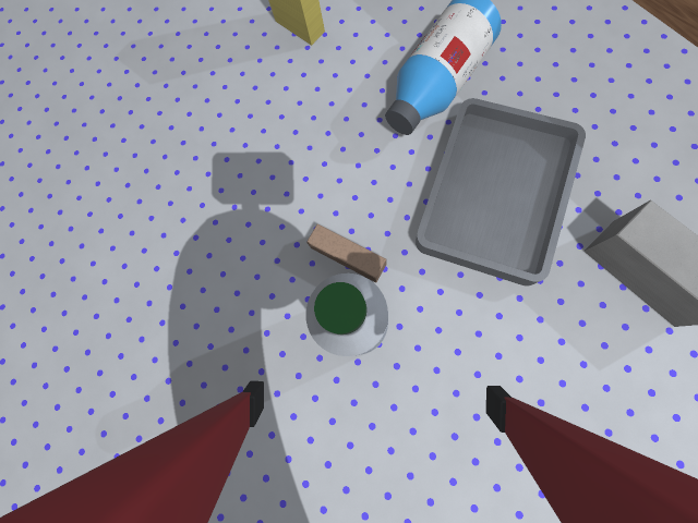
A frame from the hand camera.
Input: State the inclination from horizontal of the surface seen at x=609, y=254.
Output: 90°
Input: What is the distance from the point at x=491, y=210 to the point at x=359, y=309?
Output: 7.5 in
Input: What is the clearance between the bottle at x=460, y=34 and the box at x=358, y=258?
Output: 4.6 in
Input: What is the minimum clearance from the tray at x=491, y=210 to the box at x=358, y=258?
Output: 1.3 in
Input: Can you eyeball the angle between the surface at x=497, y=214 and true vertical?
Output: 90°
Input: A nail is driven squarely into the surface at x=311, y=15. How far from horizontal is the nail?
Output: 0°
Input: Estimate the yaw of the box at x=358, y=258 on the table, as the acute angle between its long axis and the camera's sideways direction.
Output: 29°
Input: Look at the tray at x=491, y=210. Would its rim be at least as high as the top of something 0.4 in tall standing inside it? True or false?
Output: true
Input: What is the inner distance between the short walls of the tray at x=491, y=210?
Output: 5.5 in
